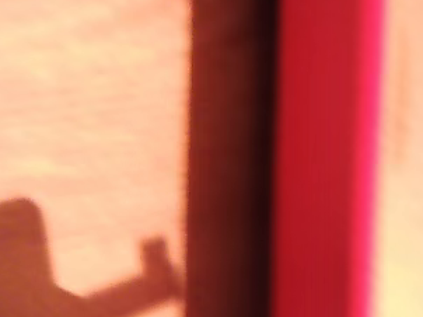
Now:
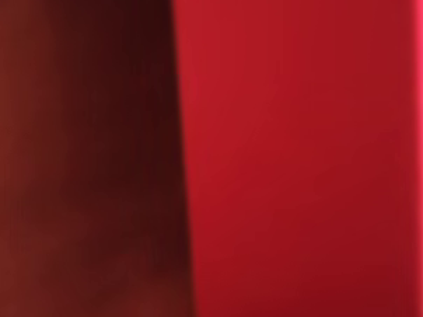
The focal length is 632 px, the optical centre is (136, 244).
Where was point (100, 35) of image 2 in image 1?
hidden
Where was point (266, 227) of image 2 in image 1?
moved
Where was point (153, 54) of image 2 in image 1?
hidden
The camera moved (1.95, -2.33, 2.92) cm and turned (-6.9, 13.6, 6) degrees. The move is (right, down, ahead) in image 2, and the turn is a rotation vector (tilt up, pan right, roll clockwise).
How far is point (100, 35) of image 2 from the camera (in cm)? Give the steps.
Same point in image 1: hidden, so can't triangulate
Estimated depth: about 19.2 cm
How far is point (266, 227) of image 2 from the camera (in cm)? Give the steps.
Same point in image 1: it moved, so can't triangulate
Estimated depth: about 9.3 cm
